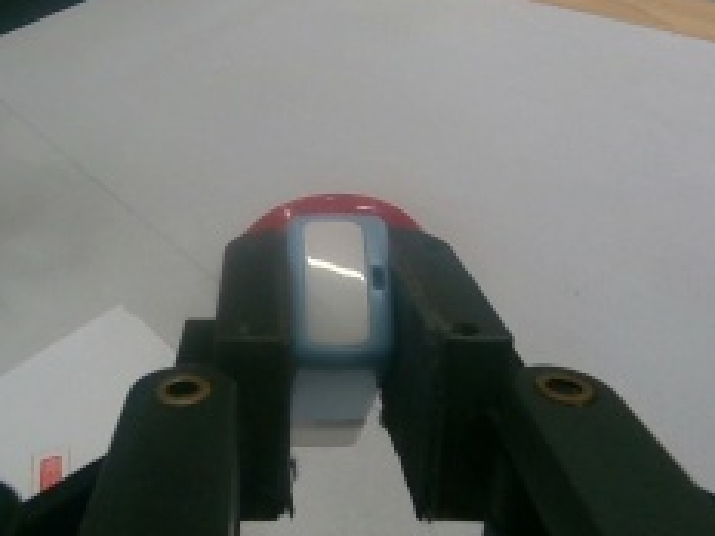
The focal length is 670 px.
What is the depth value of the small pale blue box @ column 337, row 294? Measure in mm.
91
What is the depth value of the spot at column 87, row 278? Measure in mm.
279
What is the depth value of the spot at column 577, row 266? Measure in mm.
267
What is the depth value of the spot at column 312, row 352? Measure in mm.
88
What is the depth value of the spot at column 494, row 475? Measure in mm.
79
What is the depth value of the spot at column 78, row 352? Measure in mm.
248
